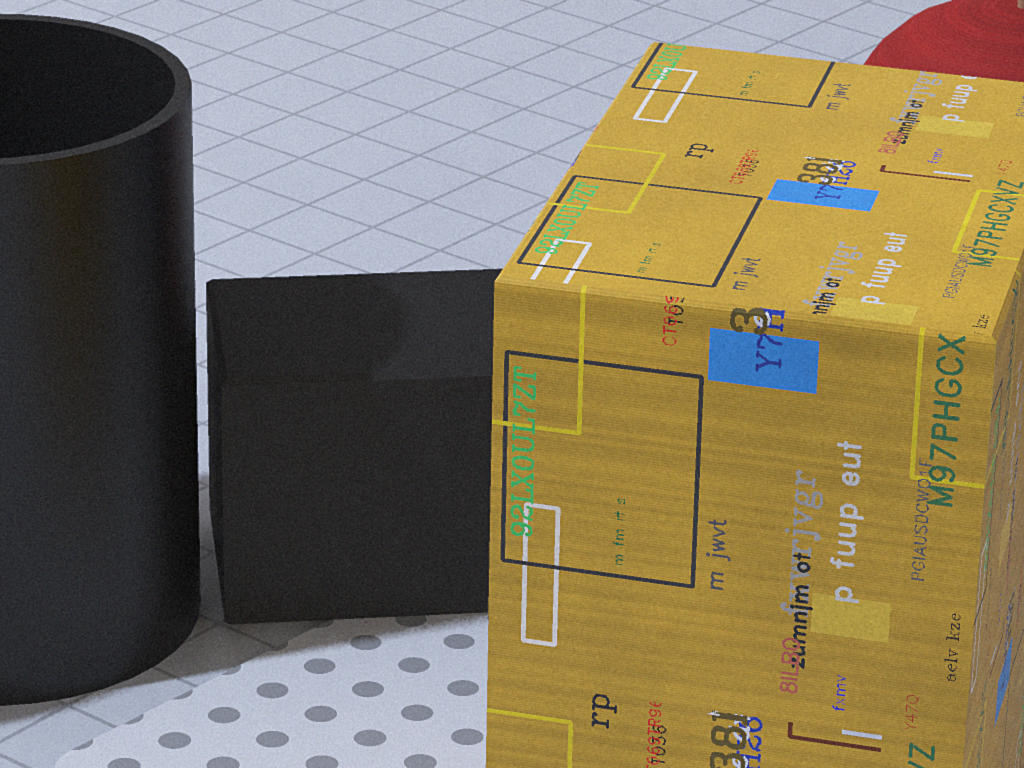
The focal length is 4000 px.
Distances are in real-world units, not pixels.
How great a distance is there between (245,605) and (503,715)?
0.18m

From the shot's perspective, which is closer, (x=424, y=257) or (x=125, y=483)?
(x=125, y=483)

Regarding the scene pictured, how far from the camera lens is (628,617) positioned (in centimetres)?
59.5

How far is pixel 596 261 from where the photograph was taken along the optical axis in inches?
22.95

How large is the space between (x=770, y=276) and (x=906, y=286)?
0.02 m

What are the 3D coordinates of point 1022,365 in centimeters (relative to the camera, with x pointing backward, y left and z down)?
(-60.3, -7.7, -0.3)

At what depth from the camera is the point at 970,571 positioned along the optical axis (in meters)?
0.58

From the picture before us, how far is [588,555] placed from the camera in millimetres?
593

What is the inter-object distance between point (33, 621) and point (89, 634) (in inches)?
0.47

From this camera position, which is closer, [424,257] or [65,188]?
[65,188]

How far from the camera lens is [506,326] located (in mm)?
580

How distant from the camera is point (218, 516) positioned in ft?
2.60

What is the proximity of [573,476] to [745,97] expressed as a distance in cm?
8.6

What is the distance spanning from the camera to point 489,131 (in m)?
1.02

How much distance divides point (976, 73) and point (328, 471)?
0.19 meters

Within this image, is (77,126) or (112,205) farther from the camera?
(77,126)

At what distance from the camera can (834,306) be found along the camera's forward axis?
57.0 centimetres

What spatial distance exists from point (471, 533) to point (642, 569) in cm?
19.3

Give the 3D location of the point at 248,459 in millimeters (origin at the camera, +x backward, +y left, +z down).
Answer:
(-769, 51, 14)

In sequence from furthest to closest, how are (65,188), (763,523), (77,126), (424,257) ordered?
(424,257) → (77,126) → (65,188) → (763,523)

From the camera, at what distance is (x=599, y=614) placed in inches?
23.48

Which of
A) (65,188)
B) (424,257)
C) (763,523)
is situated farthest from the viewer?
(424,257)

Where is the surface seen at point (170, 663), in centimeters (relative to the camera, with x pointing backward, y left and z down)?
(-77.4, 6.6, 5.4)
